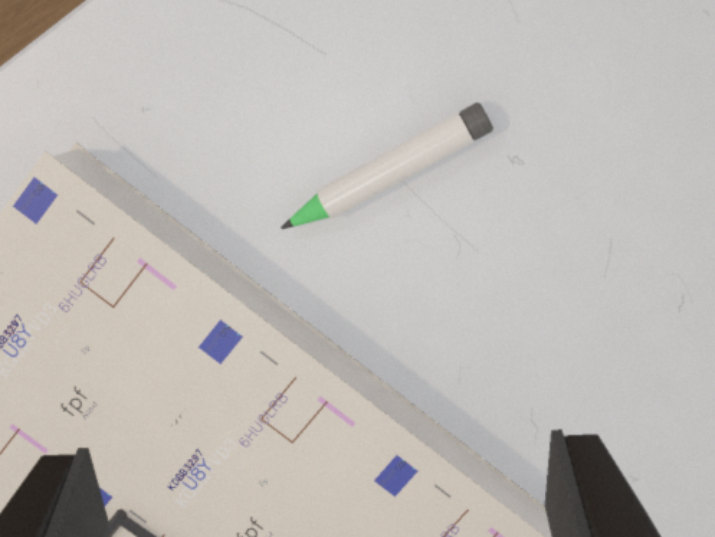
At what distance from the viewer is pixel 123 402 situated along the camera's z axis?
1.134ft

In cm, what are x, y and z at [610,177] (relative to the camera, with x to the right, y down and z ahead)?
(9.8, -3.5, 34.7)

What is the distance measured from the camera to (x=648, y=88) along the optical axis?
33.9 centimetres

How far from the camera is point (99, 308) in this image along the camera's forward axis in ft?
1.107

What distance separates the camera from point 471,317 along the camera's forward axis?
0.363 m

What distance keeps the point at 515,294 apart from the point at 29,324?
186mm

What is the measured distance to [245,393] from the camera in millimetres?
342

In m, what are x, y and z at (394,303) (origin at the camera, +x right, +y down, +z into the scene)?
(0.015, 0.014, 0.364)

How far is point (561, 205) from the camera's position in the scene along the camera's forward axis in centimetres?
35.1

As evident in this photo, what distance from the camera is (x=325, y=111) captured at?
347mm

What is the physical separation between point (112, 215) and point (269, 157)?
0.209 ft

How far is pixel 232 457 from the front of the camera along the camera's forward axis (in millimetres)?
348

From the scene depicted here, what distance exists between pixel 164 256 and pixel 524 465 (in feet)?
0.557

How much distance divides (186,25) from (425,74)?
0.302 feet

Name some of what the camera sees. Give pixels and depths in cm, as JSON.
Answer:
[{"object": "book", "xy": [190, 415], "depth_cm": 34.5}]
